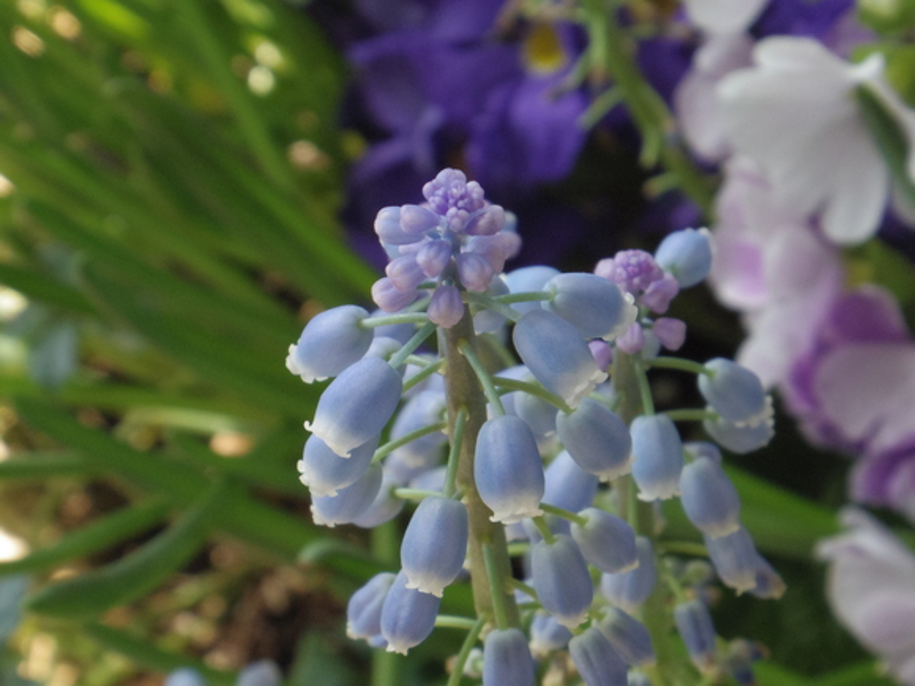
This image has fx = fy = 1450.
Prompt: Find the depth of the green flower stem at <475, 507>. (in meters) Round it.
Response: around 0.09 m

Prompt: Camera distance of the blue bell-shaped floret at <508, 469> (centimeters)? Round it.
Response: around 8 cm

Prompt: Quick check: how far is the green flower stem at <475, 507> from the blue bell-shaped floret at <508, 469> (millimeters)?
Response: around 10 mm

